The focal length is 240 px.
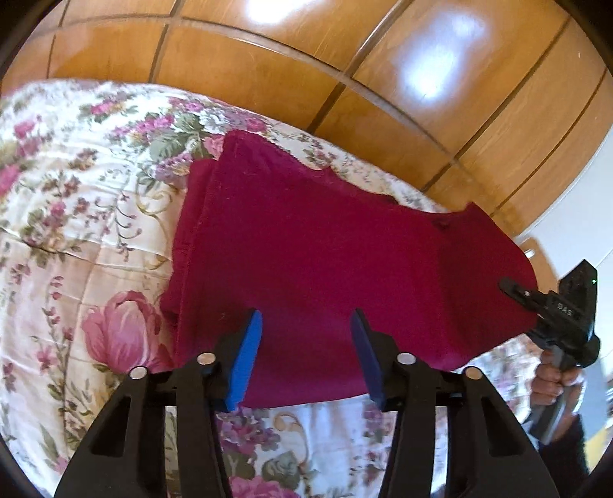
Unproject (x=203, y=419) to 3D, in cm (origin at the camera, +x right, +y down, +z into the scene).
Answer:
(-2.8, 4.5, 4.9)

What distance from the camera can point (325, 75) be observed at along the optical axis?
380 millimetres

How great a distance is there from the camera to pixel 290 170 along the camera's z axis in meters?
0.243

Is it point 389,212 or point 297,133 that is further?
point 297,133

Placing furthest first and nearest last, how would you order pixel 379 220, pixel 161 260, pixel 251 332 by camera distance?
pixel 379 220
pixel 161 260
pixel 251 332

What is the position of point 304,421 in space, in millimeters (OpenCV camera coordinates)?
(-1, 110, 130)

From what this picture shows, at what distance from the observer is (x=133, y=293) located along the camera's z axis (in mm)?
125

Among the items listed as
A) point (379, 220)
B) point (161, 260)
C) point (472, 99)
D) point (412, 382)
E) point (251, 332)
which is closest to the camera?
point (412, 382)

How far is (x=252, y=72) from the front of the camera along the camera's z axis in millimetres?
361

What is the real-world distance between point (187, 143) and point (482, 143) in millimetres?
734

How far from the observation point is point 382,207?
0.294 metres

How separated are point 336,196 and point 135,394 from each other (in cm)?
25.0

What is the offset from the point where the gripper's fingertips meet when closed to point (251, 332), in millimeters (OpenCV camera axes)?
(-24, 0, -29)

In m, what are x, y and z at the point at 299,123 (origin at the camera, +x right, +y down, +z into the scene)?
(-0.014, -0.295, 0.467)

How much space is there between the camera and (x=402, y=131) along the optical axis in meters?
0.489

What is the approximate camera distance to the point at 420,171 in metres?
0.586

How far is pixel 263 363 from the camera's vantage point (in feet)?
0.412

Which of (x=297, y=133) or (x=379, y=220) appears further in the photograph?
(x=297, y=133)

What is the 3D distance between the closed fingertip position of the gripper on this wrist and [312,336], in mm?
28

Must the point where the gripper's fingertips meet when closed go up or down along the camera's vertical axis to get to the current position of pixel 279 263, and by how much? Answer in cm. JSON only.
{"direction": "up", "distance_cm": 2.9}

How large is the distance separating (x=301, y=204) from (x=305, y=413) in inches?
7.04

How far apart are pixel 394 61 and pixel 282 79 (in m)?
0.241

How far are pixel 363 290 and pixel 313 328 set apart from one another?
2.55 inches

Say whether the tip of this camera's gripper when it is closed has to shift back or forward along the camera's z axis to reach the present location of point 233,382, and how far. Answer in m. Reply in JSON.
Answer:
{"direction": "back", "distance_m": 0.061}

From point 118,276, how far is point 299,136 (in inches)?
13.84

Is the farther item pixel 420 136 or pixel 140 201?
pixel 420 136

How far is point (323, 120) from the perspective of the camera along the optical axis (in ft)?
1.526
